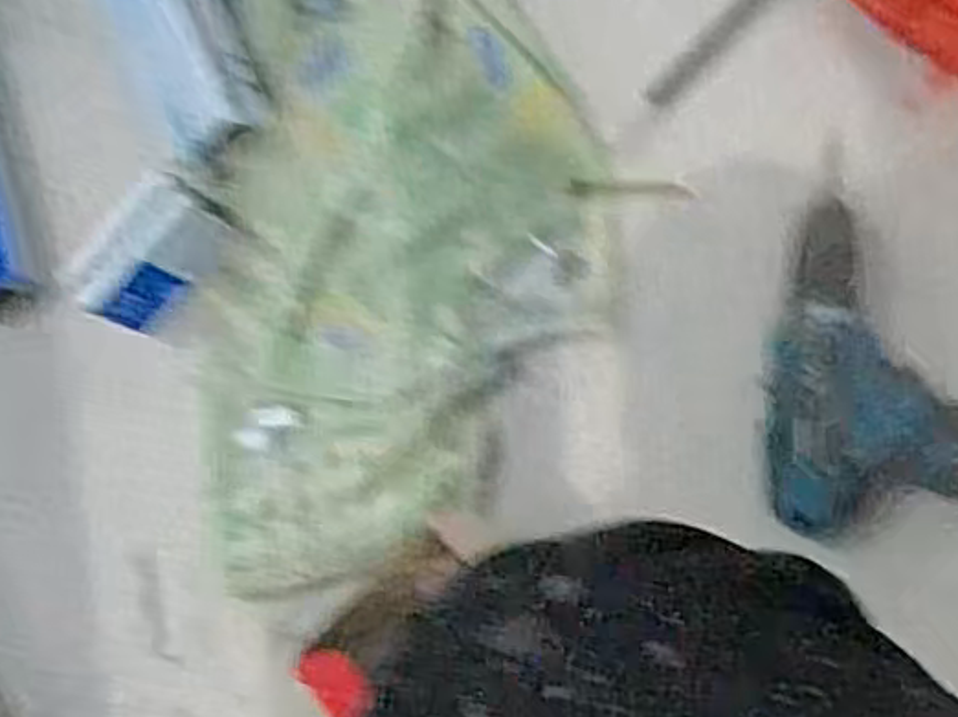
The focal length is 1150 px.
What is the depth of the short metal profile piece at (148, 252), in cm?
71.7
